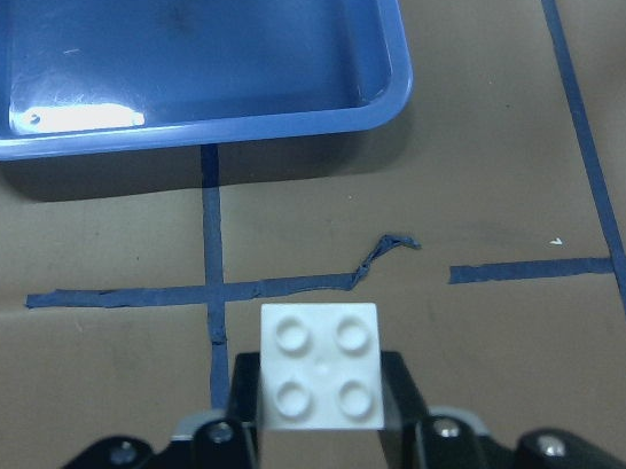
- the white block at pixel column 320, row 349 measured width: 3.1cm
